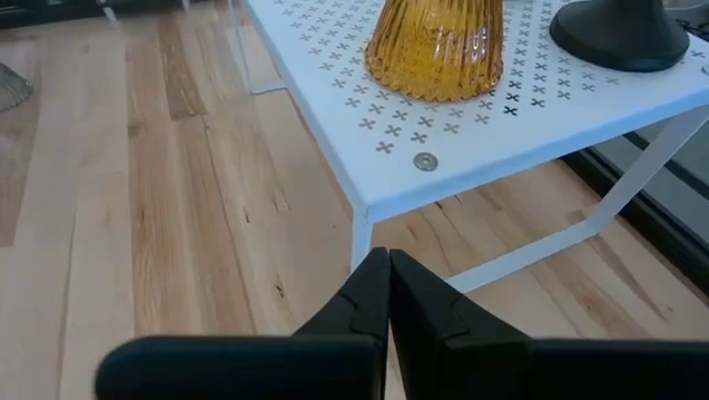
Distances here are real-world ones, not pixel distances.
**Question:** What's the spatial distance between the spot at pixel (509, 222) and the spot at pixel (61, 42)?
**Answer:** Around 59.6 centimetres, point to point.

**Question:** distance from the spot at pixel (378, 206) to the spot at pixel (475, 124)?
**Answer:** Estimated: 6.1 centimetres.

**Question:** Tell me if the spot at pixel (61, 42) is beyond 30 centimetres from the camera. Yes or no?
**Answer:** Yes.

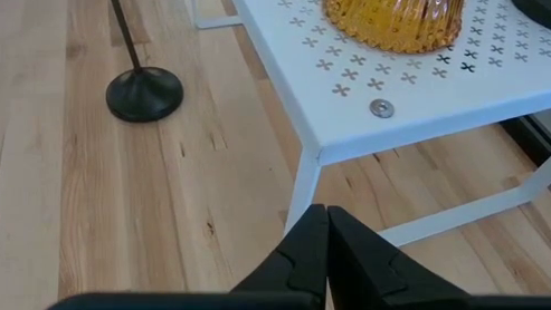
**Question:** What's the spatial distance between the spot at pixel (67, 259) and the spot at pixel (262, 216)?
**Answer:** Around 13.4 centimetres, point to point.

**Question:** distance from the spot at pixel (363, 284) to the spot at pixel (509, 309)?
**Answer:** Estimated: 3.4 centimetres.

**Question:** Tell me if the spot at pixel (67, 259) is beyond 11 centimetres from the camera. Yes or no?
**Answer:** Yes.

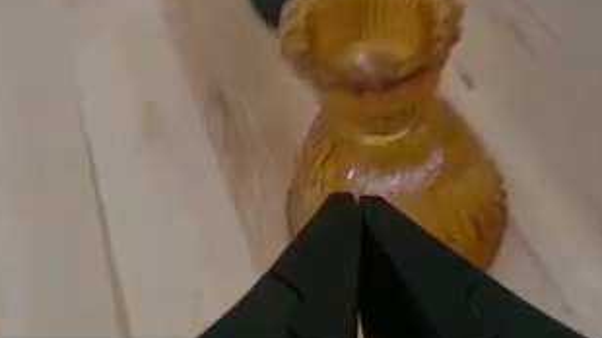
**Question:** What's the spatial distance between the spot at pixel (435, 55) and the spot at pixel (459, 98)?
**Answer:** Around 9.8 centimetres, point to point.

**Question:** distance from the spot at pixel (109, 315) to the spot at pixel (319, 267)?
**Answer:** Estimated: 14.5 centimetres.

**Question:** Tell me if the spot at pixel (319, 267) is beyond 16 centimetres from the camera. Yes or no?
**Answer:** No.

